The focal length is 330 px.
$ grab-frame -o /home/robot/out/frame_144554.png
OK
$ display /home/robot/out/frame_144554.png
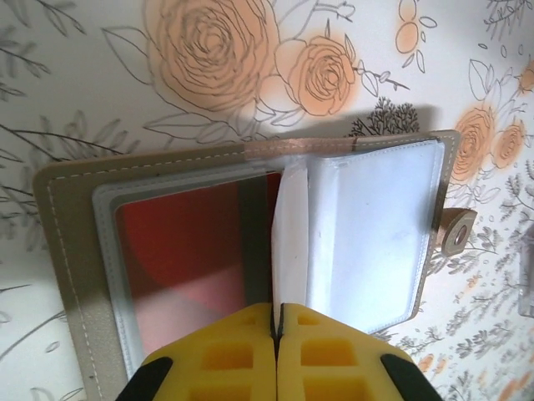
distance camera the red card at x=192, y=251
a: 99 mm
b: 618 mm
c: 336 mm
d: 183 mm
a: 99 mm
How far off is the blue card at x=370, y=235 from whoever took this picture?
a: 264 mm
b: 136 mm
b: 136 mm
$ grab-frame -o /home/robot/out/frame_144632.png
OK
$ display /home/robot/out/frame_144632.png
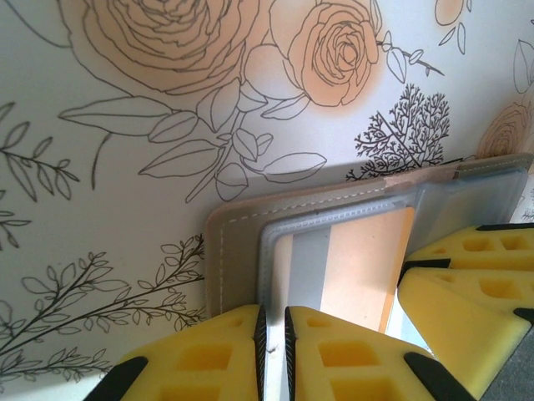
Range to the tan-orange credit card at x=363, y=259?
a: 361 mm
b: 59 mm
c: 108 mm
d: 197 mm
c: 108 mm
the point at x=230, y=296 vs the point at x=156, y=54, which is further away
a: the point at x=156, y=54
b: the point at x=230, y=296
b: the point at x=230, y=296
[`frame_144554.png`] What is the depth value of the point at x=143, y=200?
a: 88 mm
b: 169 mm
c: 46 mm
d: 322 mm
a: 88 mm
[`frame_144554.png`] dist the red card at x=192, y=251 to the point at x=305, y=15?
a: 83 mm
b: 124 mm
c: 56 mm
a: 83 mm
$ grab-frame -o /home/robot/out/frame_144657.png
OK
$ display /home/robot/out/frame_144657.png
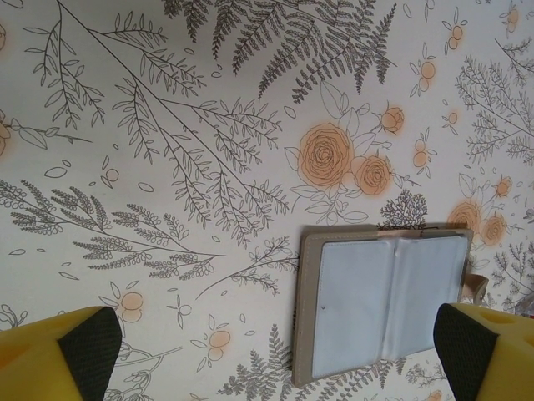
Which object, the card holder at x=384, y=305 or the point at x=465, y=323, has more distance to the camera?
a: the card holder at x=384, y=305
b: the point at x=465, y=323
a: the card holder at x=384, y=305
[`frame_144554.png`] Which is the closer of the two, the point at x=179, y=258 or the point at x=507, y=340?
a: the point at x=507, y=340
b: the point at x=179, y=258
b: the point at x=179, y=258
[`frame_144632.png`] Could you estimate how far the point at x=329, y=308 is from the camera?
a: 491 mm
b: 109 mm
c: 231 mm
b: 109 mm
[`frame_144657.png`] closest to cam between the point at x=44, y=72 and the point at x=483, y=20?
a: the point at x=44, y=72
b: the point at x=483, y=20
a: the point at x=44, y=72
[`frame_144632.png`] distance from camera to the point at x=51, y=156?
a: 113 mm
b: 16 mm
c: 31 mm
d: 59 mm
d: 59 mm
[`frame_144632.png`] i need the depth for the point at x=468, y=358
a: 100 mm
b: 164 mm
a: 100 mm
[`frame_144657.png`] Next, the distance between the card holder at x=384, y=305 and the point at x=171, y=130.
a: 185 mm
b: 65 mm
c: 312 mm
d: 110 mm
a: 185 mm
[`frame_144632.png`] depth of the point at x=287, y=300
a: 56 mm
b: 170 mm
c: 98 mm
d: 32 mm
c: 98 mm
